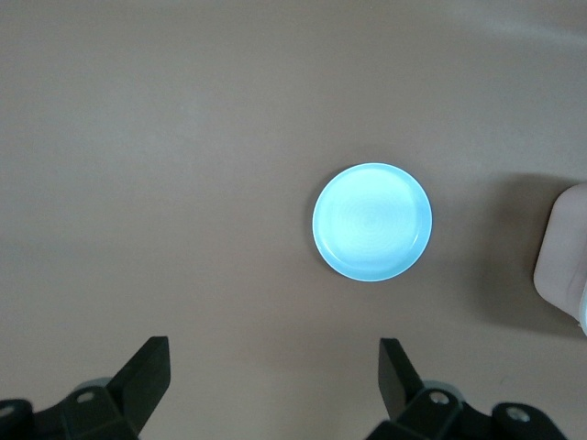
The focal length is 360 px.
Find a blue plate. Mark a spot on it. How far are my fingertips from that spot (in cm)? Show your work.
Where the fingertips would meet: at (274, 358), depth ≈ 16.4 cm
Blue plate: at (371, 222), depth ≈ 56.1 cm
Forward = object depth − fingertip depth = 56.1 − 16.4 = 39.7 cm
Right of the fingertips ≈ 12.9 cm
Down from the fingertips ≈ -6.5 cm
Straight-line distance = √(forward² + right² + down²) = √(39.7² + 12.9² + (-6.5)²) = 42.2 cm
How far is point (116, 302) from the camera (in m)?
0.58
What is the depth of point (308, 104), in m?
0.54
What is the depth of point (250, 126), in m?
0.54
